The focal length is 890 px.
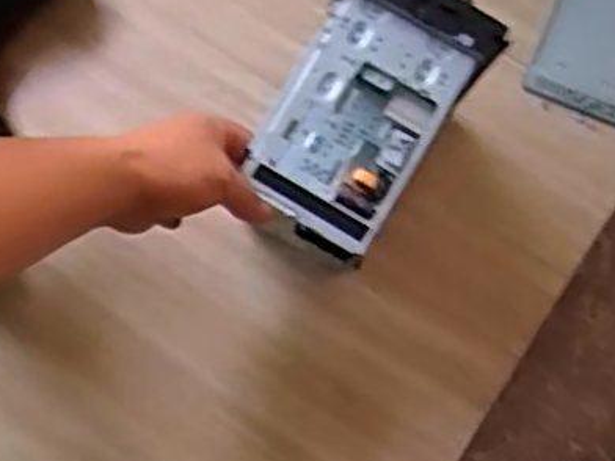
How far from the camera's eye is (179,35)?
0.77 m

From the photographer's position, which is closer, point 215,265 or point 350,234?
point 350,234

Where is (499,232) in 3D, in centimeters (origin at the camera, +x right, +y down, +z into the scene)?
(16.7, 0.2, 78.4)

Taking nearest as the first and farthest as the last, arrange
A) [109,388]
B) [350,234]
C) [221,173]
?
[221,173], [350,234], [109,388]

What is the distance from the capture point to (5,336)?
2.409 feet

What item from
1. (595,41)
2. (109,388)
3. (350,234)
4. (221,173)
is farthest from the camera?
(595,41)

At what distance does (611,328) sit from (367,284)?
0.684 feet

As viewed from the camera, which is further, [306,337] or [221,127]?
[306,337]

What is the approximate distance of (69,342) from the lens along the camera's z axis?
0.74m

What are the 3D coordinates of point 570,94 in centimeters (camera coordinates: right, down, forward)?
(23.3, -12.1, 80.5)

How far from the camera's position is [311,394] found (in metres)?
0.73

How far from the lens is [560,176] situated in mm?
796

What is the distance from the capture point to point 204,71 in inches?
30.48

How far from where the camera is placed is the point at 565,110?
2.642ft

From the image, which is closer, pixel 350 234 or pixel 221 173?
pixel 221 173

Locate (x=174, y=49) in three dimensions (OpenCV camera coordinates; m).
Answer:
(-0.115, -0.157, 0.767)

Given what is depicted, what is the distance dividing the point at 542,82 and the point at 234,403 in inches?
15.49

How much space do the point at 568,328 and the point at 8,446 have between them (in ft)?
1.56

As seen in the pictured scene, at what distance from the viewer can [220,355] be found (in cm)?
73.8

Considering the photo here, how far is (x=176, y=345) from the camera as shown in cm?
74.1

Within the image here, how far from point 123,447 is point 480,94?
439mm

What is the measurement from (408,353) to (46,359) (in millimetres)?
305

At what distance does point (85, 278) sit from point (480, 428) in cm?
35.2
